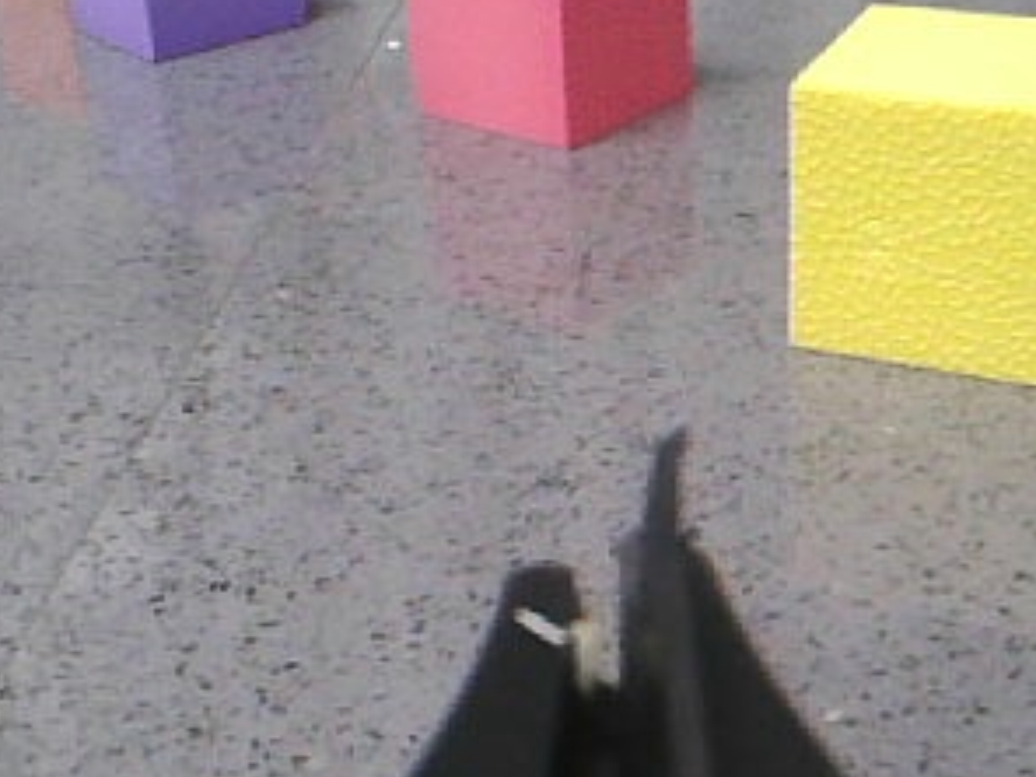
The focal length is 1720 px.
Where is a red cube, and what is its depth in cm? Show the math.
Position in the image: (547, 5)
Endpoints: (409, 18), (686, 9)
Apparent size = sqrt((686 - 409)^2 + (18 - 9)^2) = 277 px
Physical size ≈ 8.2 cm
Distance from the camera = focal length * physical size / apparent size = 1720 * 8.2 / 277 = 50.9 cm
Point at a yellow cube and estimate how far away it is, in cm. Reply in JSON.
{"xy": [960, 138], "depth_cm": 33.5}
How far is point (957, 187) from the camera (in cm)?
33.9
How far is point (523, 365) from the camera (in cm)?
36.9
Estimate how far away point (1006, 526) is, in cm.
30.4
